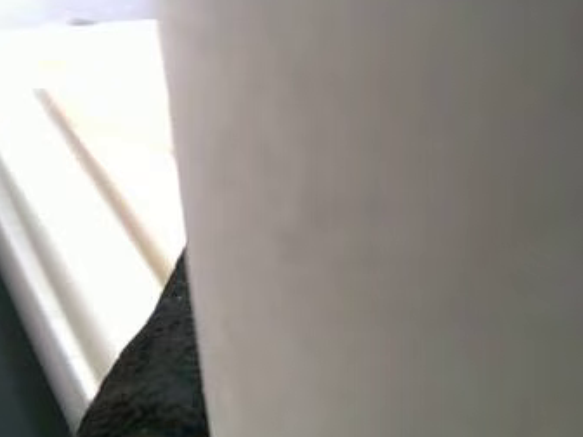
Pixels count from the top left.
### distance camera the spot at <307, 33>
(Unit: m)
0.052 meters

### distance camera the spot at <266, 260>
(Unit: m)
0.061 meters

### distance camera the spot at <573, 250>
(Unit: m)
0.051 meters

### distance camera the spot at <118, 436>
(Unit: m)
0.066 meters

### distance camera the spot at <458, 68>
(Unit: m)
0.049 meters

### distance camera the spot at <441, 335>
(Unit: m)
0.056 meters

